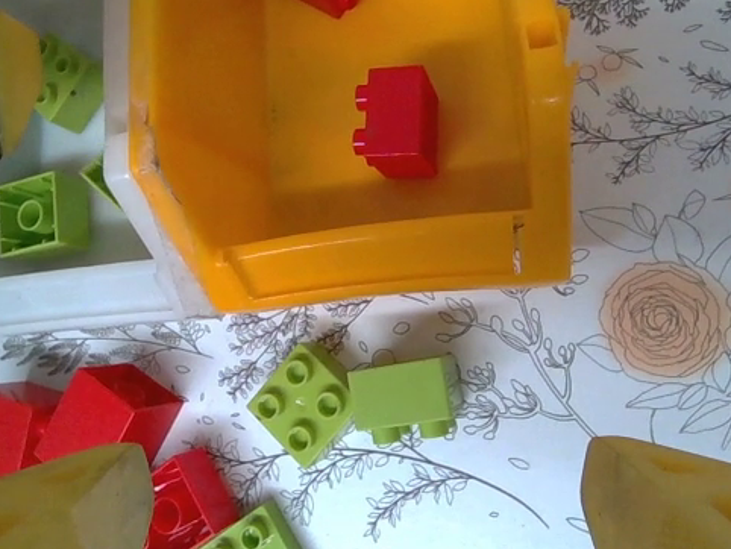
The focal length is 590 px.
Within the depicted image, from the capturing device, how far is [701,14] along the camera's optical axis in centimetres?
20.3

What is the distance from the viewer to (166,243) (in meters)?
0.187

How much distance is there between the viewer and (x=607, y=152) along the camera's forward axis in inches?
8.20

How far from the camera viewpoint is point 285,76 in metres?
0.242

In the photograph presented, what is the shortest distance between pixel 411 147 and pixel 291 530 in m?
0.149

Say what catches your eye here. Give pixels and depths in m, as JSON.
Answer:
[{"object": "orange bin", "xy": [478, 31], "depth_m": 0.222}]

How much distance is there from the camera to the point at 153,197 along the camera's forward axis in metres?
0.174

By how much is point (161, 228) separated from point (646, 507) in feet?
0.499

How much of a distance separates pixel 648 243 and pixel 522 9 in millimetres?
99

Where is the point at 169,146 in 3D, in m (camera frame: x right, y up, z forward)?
(-0.059, 0.038, 0.175)

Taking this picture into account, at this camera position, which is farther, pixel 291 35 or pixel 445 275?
pixel 291 35

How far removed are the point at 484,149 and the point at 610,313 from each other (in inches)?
2.86

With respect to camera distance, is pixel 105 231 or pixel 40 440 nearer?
pixel 40 440

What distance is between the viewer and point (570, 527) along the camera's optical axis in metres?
0.201

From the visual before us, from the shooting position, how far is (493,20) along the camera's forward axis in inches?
8.68

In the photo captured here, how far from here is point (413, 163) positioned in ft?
0.664

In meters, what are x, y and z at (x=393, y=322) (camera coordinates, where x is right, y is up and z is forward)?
(0.010, -0.018, 0.225)

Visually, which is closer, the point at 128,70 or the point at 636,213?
the point at 128,70
